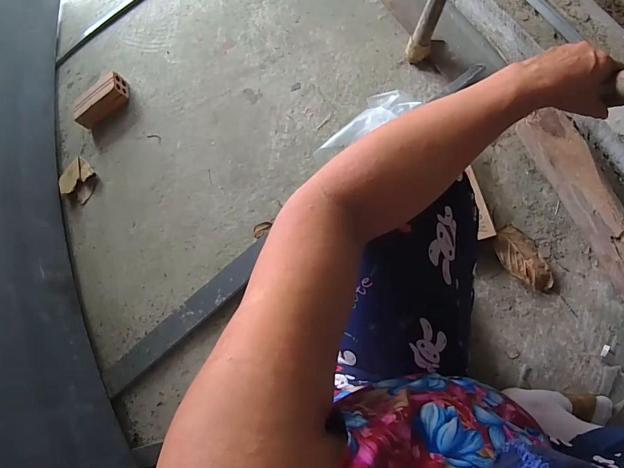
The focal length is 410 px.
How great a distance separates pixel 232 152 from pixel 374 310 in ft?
1.869

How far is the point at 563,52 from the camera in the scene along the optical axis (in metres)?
0.305

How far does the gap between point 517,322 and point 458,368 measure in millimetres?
278

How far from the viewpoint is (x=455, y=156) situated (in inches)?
12.47

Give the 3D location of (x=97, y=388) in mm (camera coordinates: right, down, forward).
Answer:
(-483, 344, 771)

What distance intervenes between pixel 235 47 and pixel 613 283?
0.959 meters

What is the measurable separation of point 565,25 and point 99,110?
1.095 m

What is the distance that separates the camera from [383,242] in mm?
370

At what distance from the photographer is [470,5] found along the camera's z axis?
2.334ft

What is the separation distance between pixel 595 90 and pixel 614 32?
1.473ft

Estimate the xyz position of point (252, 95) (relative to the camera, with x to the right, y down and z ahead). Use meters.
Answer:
(-0.137, -0.302, 0.867)

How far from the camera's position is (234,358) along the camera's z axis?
8.59 inches

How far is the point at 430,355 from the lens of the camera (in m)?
0.404

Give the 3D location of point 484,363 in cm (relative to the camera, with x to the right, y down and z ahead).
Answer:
(28.8, 23.0, 63.8)

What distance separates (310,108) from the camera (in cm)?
82.4

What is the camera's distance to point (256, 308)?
0.250m

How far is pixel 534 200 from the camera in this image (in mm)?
662

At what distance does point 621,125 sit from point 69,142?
1.309m
